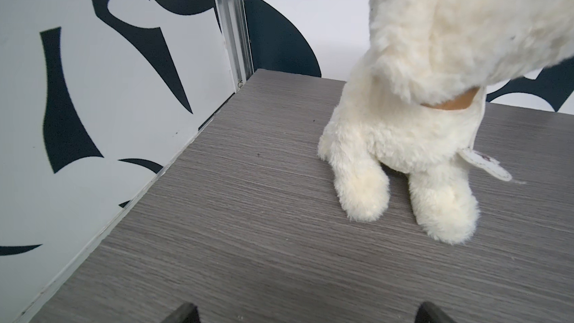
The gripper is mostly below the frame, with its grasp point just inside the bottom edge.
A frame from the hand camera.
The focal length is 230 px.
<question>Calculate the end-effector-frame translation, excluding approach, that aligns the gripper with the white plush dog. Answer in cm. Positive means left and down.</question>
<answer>[-6.2, -9.5]</answer>
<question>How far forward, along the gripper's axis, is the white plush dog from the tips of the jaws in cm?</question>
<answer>4.6</answer>
